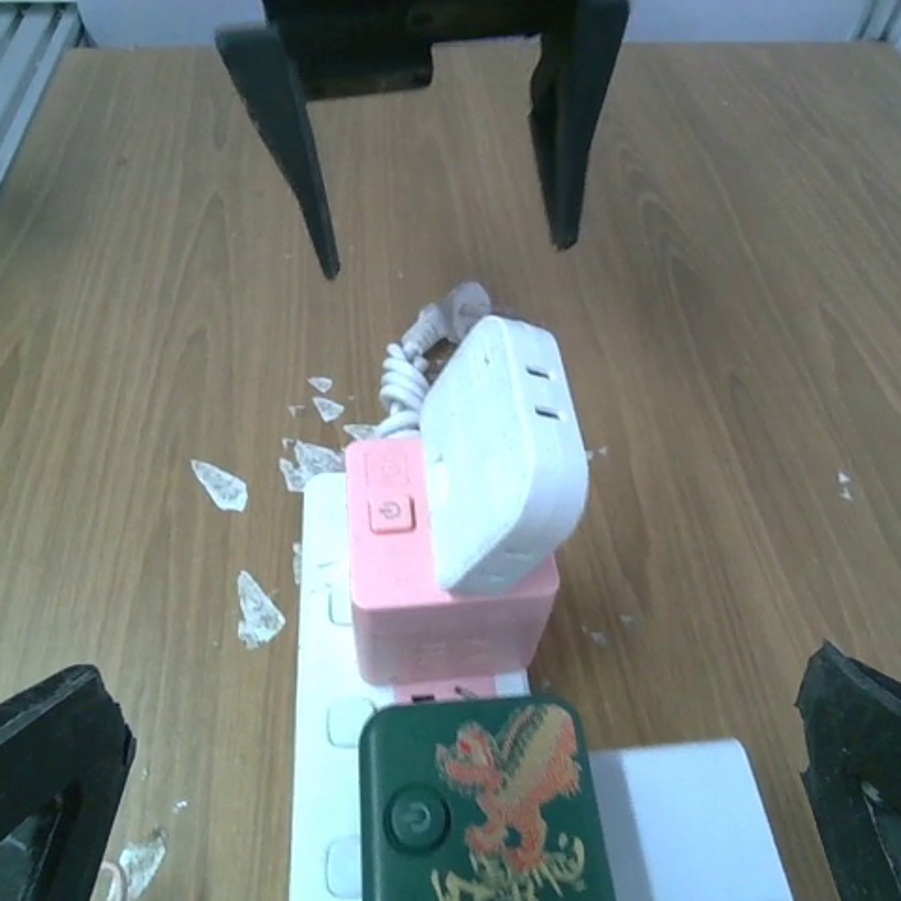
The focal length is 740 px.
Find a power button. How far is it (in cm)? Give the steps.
Location: (415, 817)
Opposite edges: (387, 819), (449, 819)
Apparent size = 449 − 387 = 62 px
True size ≈ 1.4 cm
Distance = focal length × true size / apparent size = 740 × 1.4 / 62 = 16.7 cm
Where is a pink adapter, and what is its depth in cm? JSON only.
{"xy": [428, 637], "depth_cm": 21.7}
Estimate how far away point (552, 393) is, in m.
0.177
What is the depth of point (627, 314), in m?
0.410
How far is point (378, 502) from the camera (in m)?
0.216
